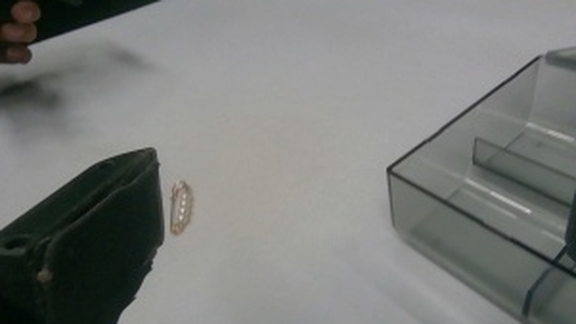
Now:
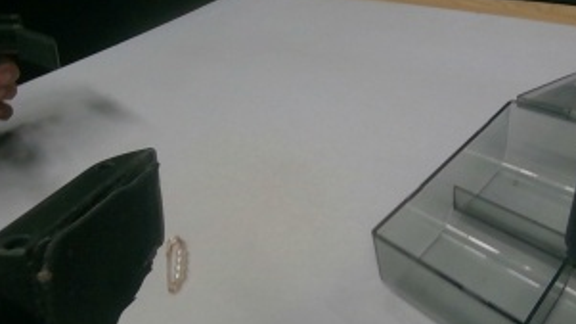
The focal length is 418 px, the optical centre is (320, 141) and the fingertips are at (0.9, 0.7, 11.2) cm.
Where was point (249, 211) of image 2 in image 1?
[258, 162]
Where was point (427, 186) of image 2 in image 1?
[449, 129]
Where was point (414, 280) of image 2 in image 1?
[428, 230]
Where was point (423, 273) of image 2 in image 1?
[444, 213]
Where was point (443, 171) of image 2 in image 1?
[466, 116]
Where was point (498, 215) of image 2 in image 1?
[523, 170]
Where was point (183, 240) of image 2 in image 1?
[189, 186]
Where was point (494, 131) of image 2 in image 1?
[520, 86]
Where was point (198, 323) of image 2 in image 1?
[198, 264]
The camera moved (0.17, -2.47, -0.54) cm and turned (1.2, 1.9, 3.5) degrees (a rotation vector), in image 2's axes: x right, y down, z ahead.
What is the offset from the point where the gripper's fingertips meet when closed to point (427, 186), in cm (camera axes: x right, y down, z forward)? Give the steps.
Match in image 1: (449, 129)
Lens distortion: small
Without the rotation = (449, 129) rotated by (-1.2, -1.9, -3.5) degrees = (433, 130)
Parallax in y = 130 - 186 = -56 px
Pixels from centre = 130 - 141 = -11 px
Depth = (focal length * move down - pixels from centre * move ahead) / parallax = (418 * (-2.47) - (-11) * (-0.54)) / (-56) = (-1032.46 - 5.94) / (-56) = -1038.4 / (-56) = 18.5 cm
Right of the camera = (x - centre x) * depth / focal length = (427 - 320) * 18.5 / 418 = 4.7 cm
Down from the camera = (y - centre y) * depth / focal length = (186 - 141) * 18.5 / 418 = 2.0 cm
From the fingertips = (right, down, depth) - fingertips = (4.7, 2.0, 18.5) - (0.9, 0.7, 11.2) = (3.8, 1.3, 7.3) cm
Would the fingertips close on that exact spot? no
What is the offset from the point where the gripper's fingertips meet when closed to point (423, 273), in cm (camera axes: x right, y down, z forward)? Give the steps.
Match in image 1: (444, 213)
Lens distortion: small
Without the rotation = (444, 213) rotated by (-1.2, -1.9, -3.5) degrees = (434, 214)
Parallax in y = 214 - 273 = -59 px
Pixels from centre = 214 - 141 = 73 px
Depth = (focal length * move down - pixels from centre * move ahead) / parallax = (418 * (-2.47) - 73 * (-0.54)) / (-59) = (-1032.46 - (-39.42)) / (-59) = -993.04 / (-59) = 16.8 cm
Right of the camera = (x - centre x) * depth / focal length = (423 - 320) * 16.8 / 418 = 4.1 cm
Down from the camera = (y - centre y) * depth / focal length = (273 - 141) * 16.8 / 418 = 5.3 cm
From the fingertips = (right, down, depth) - fingertips = (4.1, 5.3, 16.8) - (0.9, 0.7, 11.2) = (3.2, 4.6, 5.6) cm
Would the fingertips close on that exact spot? no
